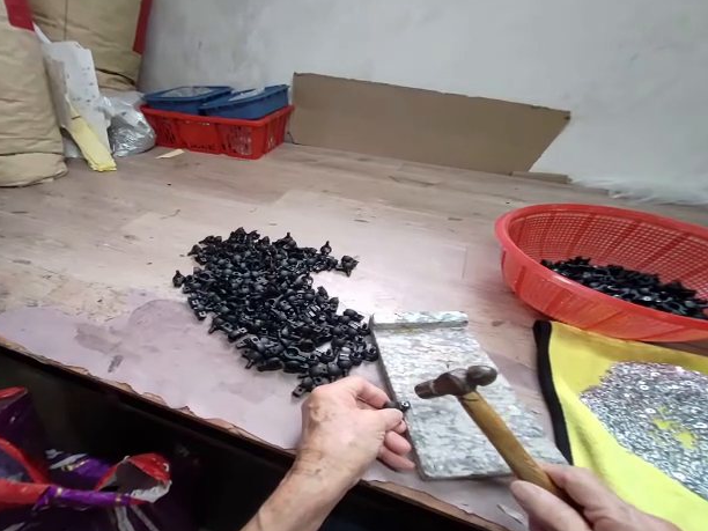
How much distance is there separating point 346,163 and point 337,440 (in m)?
0.882

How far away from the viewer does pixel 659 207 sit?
980 millimetres

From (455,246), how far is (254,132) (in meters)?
0.567

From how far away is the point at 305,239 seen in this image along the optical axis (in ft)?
1.895

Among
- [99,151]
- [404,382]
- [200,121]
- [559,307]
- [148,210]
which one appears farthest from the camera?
[200,121]

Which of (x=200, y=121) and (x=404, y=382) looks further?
(x=200, y=121)

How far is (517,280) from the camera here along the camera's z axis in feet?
1.584

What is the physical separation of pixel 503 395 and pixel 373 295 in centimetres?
20.4

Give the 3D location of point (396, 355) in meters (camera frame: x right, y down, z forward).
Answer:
(0.042, 0.121, 0.376)

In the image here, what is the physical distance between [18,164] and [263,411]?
76.6 centimetres

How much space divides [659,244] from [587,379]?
0.328 meters

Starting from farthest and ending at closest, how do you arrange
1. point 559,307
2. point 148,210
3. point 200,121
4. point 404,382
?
1. point 200,121
2. point 148,210
3. point 559,307
4. point 404,382

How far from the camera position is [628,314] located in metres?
0.399

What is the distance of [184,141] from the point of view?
35.23 inches

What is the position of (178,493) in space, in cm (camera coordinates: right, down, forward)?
(-33.3, 58.6, 58.0)

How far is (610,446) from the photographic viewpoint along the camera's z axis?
326 mm

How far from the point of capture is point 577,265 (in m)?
0.608

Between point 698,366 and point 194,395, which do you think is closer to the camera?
point 194,395

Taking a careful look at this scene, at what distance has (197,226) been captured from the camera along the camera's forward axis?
575mm

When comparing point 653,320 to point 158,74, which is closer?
point 653,320

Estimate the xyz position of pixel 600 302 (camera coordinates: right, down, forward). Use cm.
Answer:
(22.8, 5.2, 40.4)

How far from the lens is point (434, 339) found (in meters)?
0.410

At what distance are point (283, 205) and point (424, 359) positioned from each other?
0.469 metres
